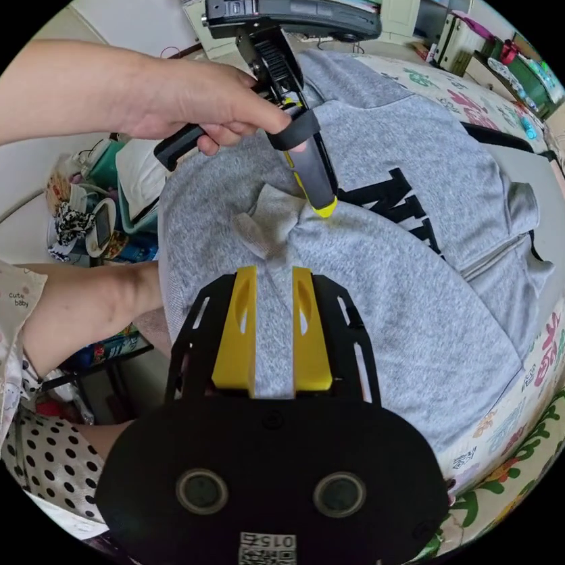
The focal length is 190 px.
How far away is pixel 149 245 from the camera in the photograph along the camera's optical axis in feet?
2.540

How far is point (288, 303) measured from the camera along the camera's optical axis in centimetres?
25.8

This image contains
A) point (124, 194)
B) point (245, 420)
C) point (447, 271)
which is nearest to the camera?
point (245, 420)

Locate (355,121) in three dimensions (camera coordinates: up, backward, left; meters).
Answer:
(0.303, -0.268, -0.141)

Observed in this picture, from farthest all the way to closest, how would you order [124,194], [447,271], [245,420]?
1. [124,194]
2. [447,271]
3. [245,420]

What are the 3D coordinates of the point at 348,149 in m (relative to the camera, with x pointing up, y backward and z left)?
(0.227, -0.267, -0.115)

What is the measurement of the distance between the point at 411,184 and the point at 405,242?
0.113 meters

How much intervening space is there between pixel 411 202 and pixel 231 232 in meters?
0.292

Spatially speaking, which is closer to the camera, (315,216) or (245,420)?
(245,420)

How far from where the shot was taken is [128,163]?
559 millimetres

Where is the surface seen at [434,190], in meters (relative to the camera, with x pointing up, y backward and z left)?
(0.155, -0.244, -0.265)

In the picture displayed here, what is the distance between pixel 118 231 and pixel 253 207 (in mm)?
752

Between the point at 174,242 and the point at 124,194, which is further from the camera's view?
the point at 124,194

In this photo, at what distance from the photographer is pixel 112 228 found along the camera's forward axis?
0.606 metres

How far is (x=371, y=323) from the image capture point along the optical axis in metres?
0.250

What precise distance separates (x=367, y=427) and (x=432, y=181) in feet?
1.257

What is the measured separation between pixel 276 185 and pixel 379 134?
0.739 ft

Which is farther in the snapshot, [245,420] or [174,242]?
[174,242]

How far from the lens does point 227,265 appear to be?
0.901 ft

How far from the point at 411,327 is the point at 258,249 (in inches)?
9.64

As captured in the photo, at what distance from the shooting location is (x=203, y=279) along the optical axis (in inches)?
11.05

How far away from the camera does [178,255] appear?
288 millimetres

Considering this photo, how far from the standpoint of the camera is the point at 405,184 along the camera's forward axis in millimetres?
249
